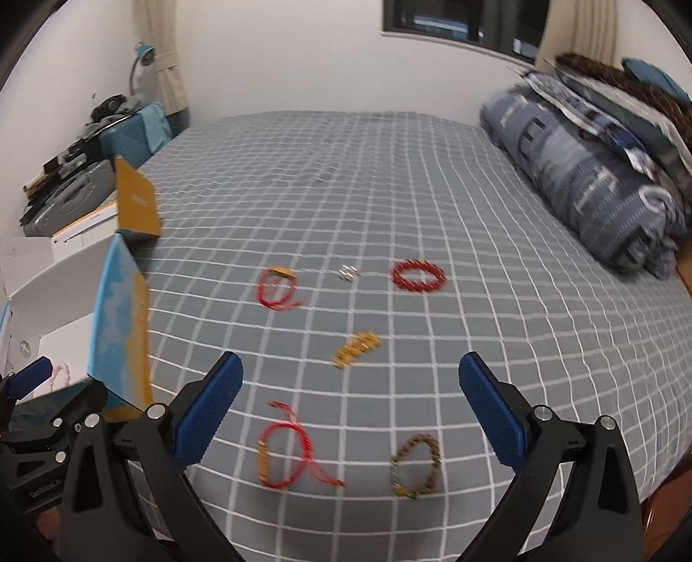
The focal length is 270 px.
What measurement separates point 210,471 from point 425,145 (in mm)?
1000

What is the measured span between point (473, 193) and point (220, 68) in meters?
1.226

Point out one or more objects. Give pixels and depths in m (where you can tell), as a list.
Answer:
- red bead ring (419, 275)
- red string bracelet (294, 451)
- gold clip (357, 344): 0.303 m
- gray checked bed (347, 180): 0.644 m
- brown bead bracelet (416, 466)

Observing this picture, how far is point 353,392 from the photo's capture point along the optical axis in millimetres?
268

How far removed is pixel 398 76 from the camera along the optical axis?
2.866ft

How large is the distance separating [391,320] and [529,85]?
110.2 centimetres

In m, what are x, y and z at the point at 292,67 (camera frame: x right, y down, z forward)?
(-0.242, -0.923, 0.879)

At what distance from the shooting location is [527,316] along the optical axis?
329mm

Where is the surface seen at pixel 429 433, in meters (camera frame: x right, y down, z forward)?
(0.083, 0.155, 0.233)

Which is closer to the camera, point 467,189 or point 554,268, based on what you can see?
point 554,268

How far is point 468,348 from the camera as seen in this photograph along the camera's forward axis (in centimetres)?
30.1

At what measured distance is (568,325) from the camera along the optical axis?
1.003 feet

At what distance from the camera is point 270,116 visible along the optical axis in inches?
38.76

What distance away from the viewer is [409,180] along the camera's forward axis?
65.9 centimetres

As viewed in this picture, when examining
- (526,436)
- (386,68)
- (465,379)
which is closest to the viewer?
(526,436)

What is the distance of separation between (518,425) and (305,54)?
4.228 ft

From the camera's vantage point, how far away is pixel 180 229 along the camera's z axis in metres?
0.494

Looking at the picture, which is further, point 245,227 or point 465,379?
point 245,227
